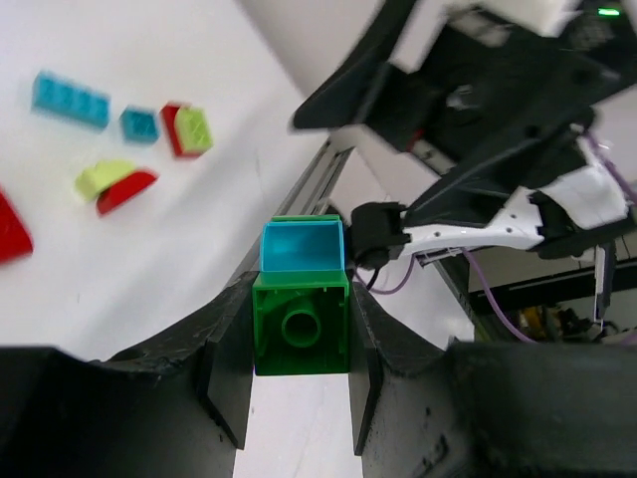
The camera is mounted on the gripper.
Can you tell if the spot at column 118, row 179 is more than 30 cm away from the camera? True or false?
true
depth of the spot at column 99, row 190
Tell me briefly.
I'd estimate 36.0 cm.
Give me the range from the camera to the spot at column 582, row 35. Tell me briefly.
Approximately 24.2 cm.
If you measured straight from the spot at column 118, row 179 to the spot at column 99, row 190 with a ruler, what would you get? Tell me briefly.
Estimated: 2.4 cm.
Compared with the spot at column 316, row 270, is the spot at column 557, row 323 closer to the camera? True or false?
false
